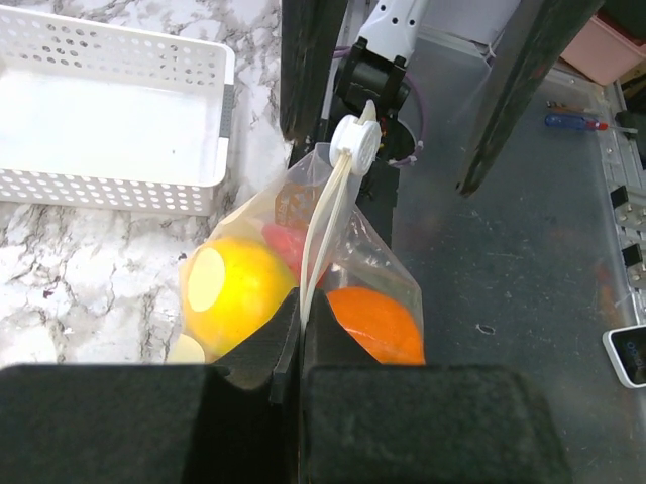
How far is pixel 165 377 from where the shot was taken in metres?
0.03

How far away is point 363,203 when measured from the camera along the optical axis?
539 millimetres

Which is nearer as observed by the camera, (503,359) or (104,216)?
(104,216)

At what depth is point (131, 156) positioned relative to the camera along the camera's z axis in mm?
483

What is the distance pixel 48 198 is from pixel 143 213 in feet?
0.31

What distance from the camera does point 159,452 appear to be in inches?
1.14

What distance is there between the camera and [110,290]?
0.42m

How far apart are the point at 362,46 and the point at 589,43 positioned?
0.59 m

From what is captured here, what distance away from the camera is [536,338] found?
0.52m

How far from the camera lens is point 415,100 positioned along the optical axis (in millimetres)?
650

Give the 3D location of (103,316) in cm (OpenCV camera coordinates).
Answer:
(-23.0, 7.1, 40.5)

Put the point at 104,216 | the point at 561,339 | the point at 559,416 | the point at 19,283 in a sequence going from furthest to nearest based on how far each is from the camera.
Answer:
the point at 561,339
the point at 559,416
the point at 104,216
the point at 19,283

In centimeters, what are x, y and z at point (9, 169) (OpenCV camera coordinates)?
(-29.4, -7.1, 36.2)

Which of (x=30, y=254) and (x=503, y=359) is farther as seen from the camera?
(x=503, y=359)

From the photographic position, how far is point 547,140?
0.69 meters

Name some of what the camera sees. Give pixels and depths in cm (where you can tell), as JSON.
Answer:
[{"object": "zip-top bag", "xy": [368, 247]}, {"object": "white tray", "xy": [111, 182], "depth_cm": 39.1}, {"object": "zipper", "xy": [321, 232], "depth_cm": 12.5}, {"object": "yellow fruit", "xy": [232, 292], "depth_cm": 16.5}]

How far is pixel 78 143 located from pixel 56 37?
0.409 ft

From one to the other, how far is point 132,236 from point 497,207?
0.50m
